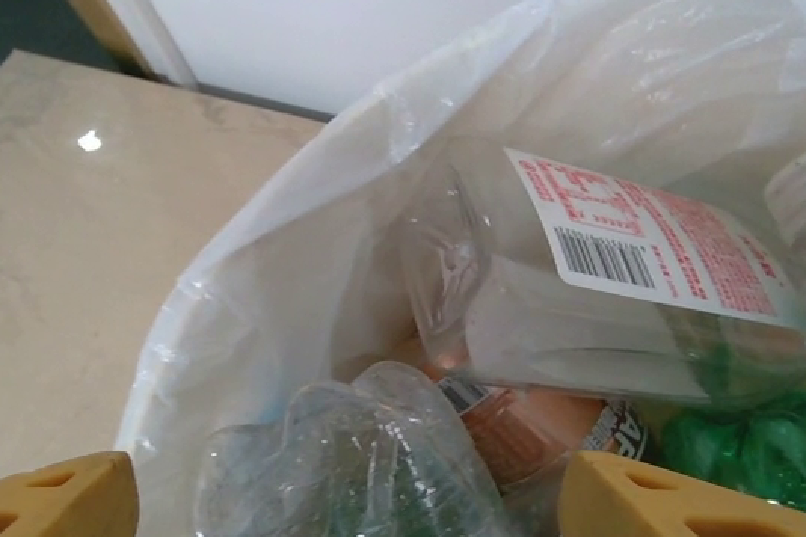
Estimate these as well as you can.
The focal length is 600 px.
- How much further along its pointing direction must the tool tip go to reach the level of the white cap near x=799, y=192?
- 9.8 cm
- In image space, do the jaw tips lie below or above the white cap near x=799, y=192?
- below
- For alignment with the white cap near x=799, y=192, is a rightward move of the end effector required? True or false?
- true
